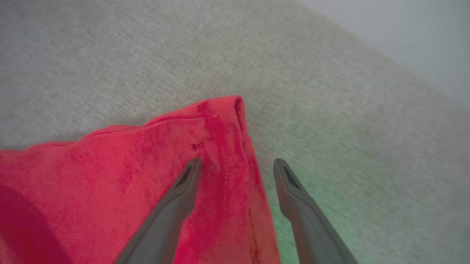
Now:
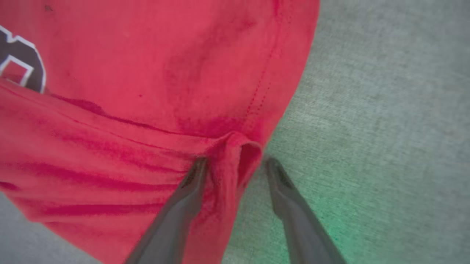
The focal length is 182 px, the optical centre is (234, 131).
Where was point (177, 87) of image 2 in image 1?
out of view
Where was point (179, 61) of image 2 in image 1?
out of view
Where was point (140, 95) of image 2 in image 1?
out of view
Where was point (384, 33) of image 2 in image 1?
out of view
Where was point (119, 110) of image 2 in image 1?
out of view
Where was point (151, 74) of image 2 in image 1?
out of view
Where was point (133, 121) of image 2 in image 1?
out of view
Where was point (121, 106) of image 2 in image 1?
out of view
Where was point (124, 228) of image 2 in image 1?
out of view
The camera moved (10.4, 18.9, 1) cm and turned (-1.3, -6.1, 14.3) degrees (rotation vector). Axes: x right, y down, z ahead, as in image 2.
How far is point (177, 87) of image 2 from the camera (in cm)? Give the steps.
In image 1: out of view, so can't triangulate
Estimated depth ≈ 10.1 cm
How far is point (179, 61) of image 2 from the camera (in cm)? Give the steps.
In image 1: out of view, so can't triangulate
Estimated depth ≈ 10.0 cm
